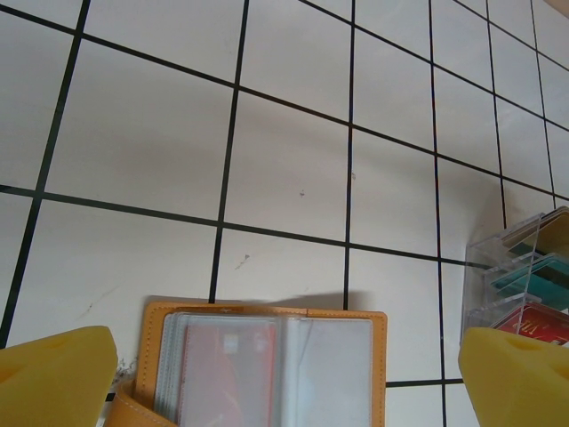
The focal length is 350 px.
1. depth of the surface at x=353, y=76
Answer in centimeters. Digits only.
30
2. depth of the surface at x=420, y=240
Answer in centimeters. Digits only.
30
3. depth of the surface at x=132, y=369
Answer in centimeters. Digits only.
19
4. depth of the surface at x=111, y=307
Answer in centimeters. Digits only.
19
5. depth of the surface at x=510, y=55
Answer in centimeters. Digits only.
43
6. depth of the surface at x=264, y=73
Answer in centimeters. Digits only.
26
